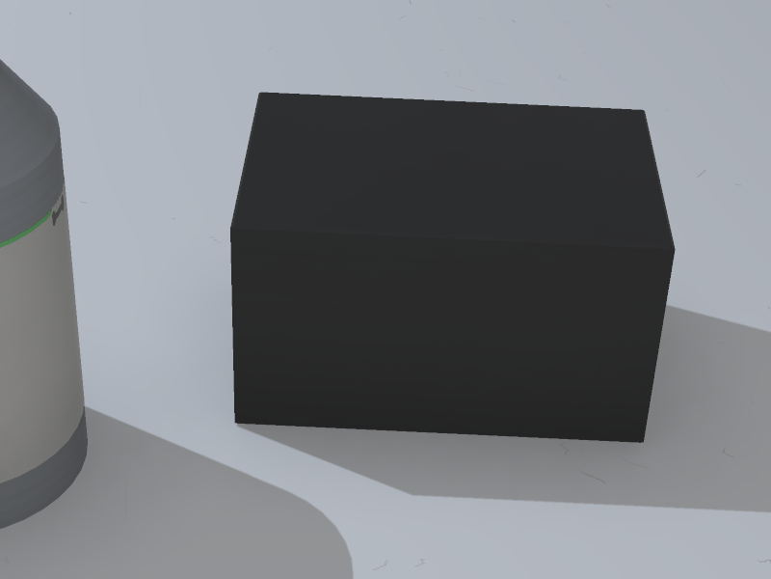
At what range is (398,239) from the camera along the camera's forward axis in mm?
415

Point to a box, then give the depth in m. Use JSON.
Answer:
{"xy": [448, 267], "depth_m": 0.420}

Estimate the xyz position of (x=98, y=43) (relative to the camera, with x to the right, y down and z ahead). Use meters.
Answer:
(-0.117, -0.100, 0.650)

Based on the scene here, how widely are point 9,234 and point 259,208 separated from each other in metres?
0.075

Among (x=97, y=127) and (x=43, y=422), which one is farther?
(x=97, y=127)

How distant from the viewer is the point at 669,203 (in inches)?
22.12

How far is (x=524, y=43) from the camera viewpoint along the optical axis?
2.180ft

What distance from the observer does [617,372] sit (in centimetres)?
43.7

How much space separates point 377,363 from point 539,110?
0.094 m

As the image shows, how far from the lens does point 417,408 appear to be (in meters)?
0.446

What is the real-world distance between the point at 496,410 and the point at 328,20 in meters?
0.279

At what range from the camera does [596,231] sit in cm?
41.9

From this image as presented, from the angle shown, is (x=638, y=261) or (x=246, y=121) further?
(x=246, y=121)

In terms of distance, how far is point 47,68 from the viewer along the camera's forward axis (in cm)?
63.0

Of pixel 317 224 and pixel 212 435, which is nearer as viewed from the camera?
pixel 317 224

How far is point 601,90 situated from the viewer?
2.074 feet

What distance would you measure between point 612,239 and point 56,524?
0.163 metres

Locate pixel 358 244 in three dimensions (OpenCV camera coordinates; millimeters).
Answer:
(-7, -12, 416)
